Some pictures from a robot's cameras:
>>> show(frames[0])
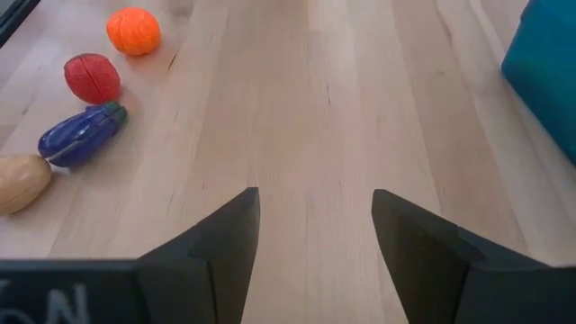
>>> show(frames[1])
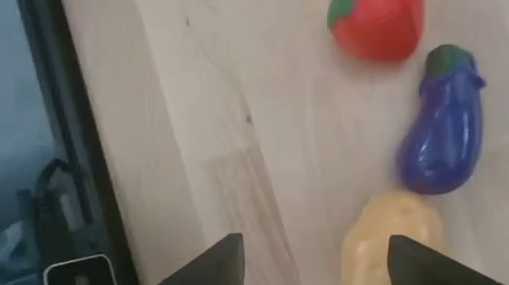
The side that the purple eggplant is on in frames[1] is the right.
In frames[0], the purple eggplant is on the left.
